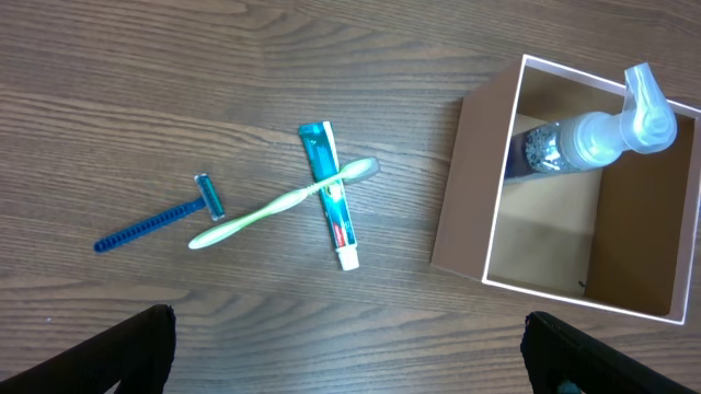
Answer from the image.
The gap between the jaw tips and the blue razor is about 298 mm.
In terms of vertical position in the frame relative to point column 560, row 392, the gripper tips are further up.
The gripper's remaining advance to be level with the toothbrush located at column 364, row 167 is 249 mm.
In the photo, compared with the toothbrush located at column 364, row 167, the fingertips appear lower.
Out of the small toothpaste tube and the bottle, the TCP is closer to the bottle.
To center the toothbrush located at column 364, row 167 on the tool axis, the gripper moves 12 mm right and 52 mm down.
